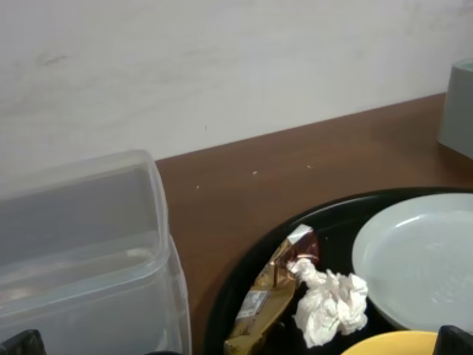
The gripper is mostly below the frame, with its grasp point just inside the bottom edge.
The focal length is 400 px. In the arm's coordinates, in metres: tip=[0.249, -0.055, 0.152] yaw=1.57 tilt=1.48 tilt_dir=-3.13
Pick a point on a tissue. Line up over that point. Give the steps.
Tissue: at (332, 304)
Going straight down, the gripper lands: below the image
Gap right in the image ≈ 0.046 m
Gap up in the image ≈ 0.136 m
Image right, in the arm's axes = (cos(yaw), sin(yaw)) = (cos(1.57), sin(1.57)) = (0.001, 1.000)
Image up, in the arm's axes = (-sin(yaw), cos(yaw)) = (-1.000, 0.001)
Move = gap right × image right + gap up × image up = 0.046 × (0.001, 1.000) + 0.136 × (-1.000, 0.001) = (-0.136, 0.046) m
Goal = tip + move = (0.249, -0.055) + (-0.136, 0.046) = (0.113, -0.009) m
Distance to move = √((-0.136)² + 0.046²) = 0.144 m
Lined up already (within 0.02 m)? 0.144 ≥ 0.02, so no
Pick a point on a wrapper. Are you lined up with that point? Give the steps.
Wrapper: at (267, 300)
Going straight down, the gripper lands: below the image
Gap right in the image ≈ 0.002 m
Gap up in the image ≈ 0.159 m
Image right, in the arm's axes = (cos(yaw), sin(yaw)) = (cos(1.57), sin(1.57)) = (0.001, 1.000)
Image up, in the arm's axes = (-sin(yaw), cos(yaw)) = (-1.000, 0.001)
Move = gap right × image right + gap up × image up = 0.002 × (0.001, 1.000) + 0.159 × (-1.000, 0.001) = (-0.159, 0.002) m
Goal = tip + move = (0.249, -0.055) + (-0.159, 0.002) = (0.090, -0.053) m
Distance to move = √((-0.159)² + 0.002²) = 0.159 m
Lined up (within 0.02 m)? 0.159 ≥ 0.02, so no
